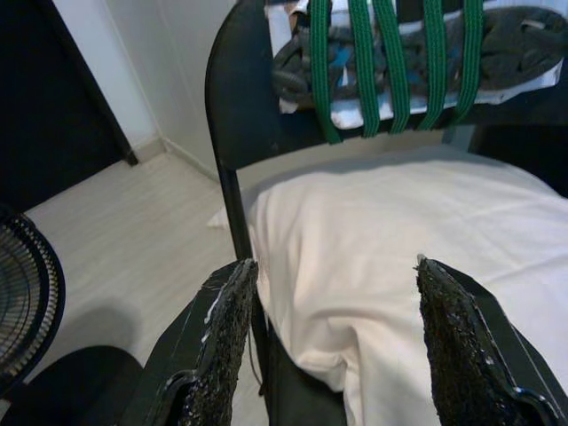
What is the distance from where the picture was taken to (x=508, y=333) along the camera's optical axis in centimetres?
7.4

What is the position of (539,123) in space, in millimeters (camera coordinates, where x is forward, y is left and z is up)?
(379, -262, 97)

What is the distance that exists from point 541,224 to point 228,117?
31.1 cm

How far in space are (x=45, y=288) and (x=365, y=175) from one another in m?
0.555

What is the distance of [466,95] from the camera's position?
0.340 m

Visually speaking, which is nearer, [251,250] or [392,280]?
[392,280]

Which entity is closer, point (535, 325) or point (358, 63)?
point (535, 325)

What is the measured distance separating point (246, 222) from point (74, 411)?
703mm

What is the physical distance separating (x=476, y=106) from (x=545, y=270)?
0.175 meters

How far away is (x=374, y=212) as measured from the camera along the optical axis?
0.345 m

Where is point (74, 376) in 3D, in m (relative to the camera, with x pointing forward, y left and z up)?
(0.858, 0.518, -0.385)

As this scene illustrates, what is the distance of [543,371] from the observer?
0.067 metres

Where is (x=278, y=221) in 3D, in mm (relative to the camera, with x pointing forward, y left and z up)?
(401, 13, -7)

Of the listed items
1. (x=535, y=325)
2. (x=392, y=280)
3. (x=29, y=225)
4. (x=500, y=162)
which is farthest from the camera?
(x=29, y=225)

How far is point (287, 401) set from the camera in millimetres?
401

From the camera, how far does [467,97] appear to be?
0.342 metres

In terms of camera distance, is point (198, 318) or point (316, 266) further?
point (316, 266)

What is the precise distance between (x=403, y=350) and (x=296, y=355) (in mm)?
122

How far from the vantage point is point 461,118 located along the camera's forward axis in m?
0.363

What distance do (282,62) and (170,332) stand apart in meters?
0.302

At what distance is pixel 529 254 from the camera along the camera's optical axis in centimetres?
28.4

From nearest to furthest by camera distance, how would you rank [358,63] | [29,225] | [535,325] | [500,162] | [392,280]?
[535,325]
[392,280]
[358,63]
[500,162]
[29,225]

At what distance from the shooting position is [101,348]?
896 mm
